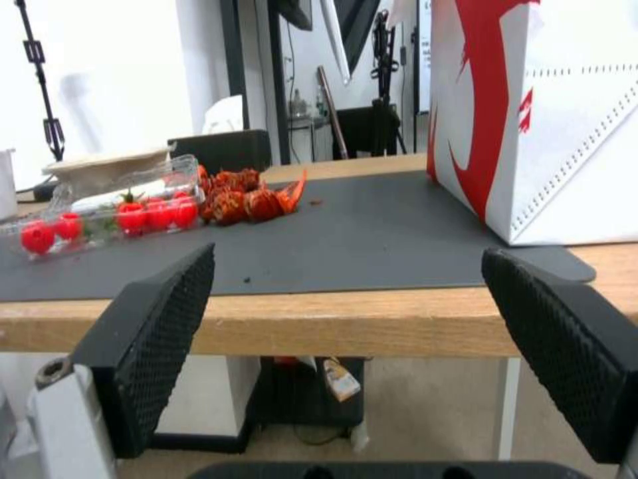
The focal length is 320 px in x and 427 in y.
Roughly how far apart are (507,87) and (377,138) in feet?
6.424

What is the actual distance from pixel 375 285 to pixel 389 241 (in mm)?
74

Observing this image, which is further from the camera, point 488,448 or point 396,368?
point 396,368

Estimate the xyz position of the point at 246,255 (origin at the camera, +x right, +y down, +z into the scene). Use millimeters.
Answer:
(-68, 11, 300)

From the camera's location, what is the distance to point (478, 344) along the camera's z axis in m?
0.179

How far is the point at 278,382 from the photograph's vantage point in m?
1.305

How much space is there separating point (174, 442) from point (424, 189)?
1171 mm

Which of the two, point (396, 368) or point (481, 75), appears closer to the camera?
point (481, 75)

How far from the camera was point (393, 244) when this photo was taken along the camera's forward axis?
0.280 metres

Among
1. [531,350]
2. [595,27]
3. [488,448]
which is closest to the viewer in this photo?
[531,350]

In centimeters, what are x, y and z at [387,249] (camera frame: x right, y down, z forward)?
(5.7, 0.6, 27.0)

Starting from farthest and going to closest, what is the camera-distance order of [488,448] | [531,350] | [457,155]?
[488,448] > [457,155] > [531,350]

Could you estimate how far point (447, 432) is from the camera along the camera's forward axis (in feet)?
3.720

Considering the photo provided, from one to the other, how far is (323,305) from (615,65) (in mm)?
231

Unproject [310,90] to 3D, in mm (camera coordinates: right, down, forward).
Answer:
(-74, -952, 2738)

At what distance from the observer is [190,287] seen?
0.101m

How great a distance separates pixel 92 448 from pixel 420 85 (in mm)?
2591

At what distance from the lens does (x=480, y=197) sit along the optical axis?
286 millimetres

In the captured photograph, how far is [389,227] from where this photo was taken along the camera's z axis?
317 mm

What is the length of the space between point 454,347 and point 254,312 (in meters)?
0.122

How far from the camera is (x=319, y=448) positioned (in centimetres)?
112.5

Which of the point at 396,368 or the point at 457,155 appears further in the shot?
the point at 396,368

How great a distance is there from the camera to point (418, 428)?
1.160 m
